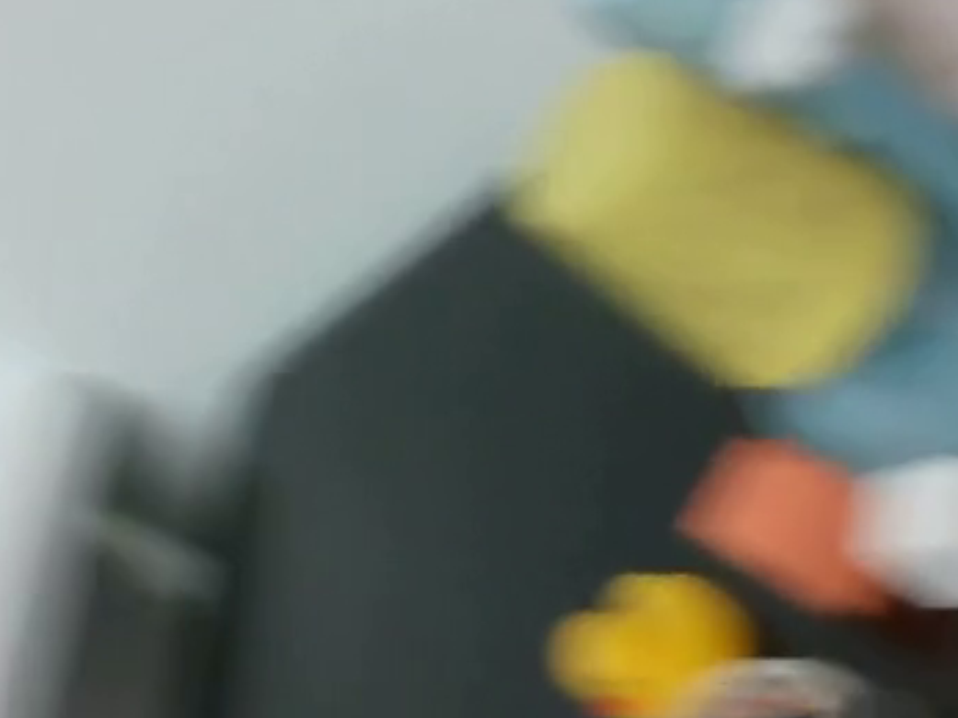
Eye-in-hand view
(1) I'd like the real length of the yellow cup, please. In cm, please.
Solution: 8.6
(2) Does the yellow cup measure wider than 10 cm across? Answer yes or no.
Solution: No
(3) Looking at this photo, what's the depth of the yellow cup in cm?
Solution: 36.3
